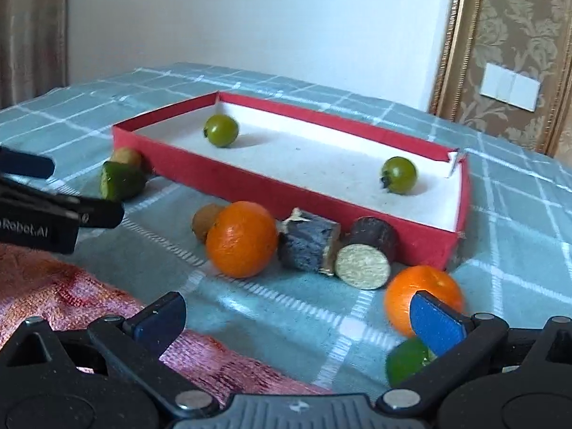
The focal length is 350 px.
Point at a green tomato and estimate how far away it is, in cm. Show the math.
Position in the image: (221, 129)
Edges: (209, 141), (232, 118)
Apparent span = √((232 - 209)² + (141 - 118)²) = 33 px
Real span ≈ 3.3 cm
Depth = focal length × real span / apparent span = 350 × 3.3 / 33 = 35.0 cm
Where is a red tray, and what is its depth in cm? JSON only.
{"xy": [319, 163], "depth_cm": 35.4}
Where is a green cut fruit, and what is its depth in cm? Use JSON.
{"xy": [121, 183], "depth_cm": 24.5}
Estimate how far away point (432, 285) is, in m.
0.17
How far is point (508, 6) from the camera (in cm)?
67.0
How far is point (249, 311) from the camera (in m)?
0.18
